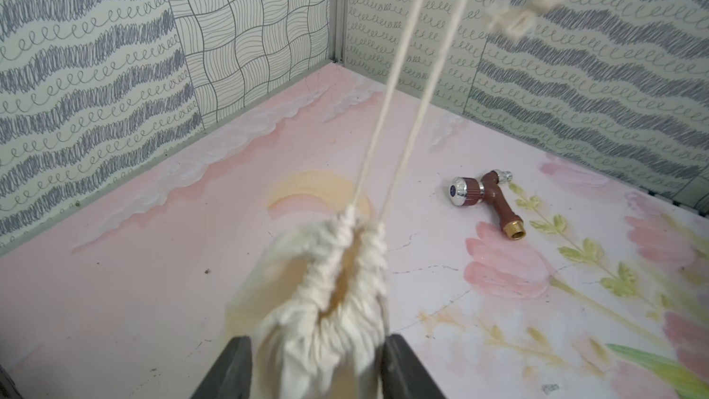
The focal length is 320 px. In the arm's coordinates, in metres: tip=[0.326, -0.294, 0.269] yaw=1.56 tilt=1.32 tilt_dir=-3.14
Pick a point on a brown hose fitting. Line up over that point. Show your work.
Brown hose fitting: at (469, 190)
Where the gripper would land: (317, 354)
Gap right in the picture ≈ 0.201 m
Gap up in the picture ≈ 0.279 m
Picture right, in the arm's axes = (cos(yaw), sin(yaw)) = (cos(1.56), sin(1.56)) = (0.011, 1.000)
Picture up, in the arm's axes = (-sin(yaw), cos(yaw)) = (-1.000, 0.011)
Move = gap right · picture right + gap up · picture up = 0.201 · (0.011, 1.000) + 0.279 · (-1.000, 0.011) = (-0.277, 0.204) m
Target = tip + move = (0.326, -0.294) + (-0.277, 0.204) = (0.049, -0.090) m
Distance to move = √((-0.277)² + 0.204²) = 0.344 m
Lined up before moving (within 0.02 m)? 0.344 ≥ 0.02, so no
